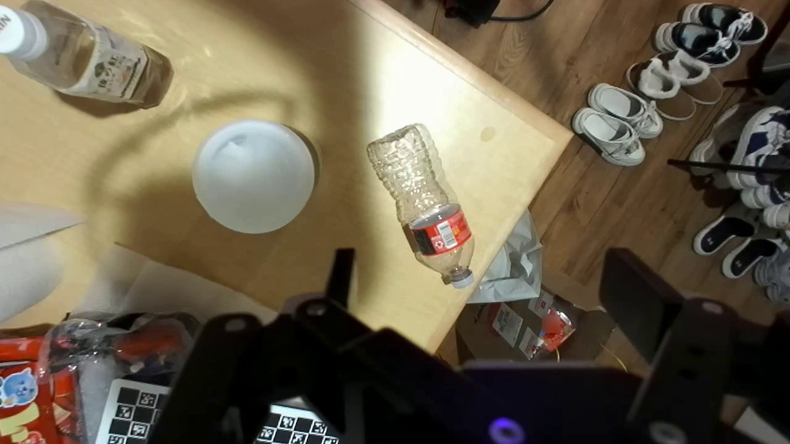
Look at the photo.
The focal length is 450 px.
Find the real distance, not the image one, between the light tan table at pixel <507, 139> and the white-lidded canister at pixel <253, 176>.
=> 0.346 m.
Can I get the width of the white-lidded canister at pixel <253, 176>?
=> 0.084 m.
Between the light tan table at pixel <507, 139> and the tea bottle at pixel <116, 68>, which is further from where the shot was taken?
=> The light tan table.
Which is nearer to us in this shot, the white-lidded canister at pixel <253, 176> or the red label at pixel <440, 230>?
=> The white-lidded canister.
